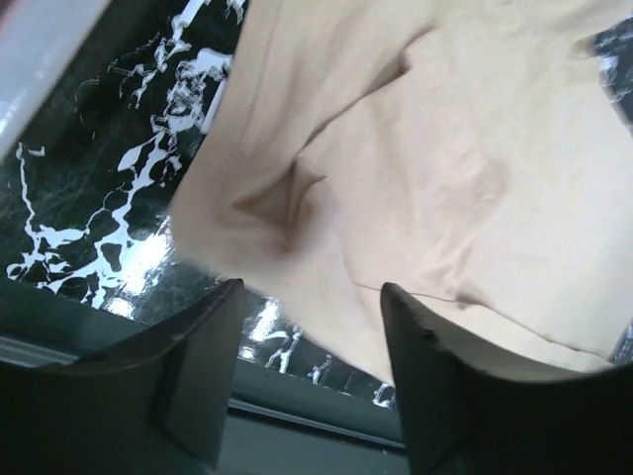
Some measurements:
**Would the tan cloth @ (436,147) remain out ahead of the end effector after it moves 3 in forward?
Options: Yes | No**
Yes

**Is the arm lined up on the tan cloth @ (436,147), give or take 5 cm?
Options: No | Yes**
No

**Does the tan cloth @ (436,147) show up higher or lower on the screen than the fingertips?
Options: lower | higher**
higher

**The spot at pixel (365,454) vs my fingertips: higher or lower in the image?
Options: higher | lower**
lower

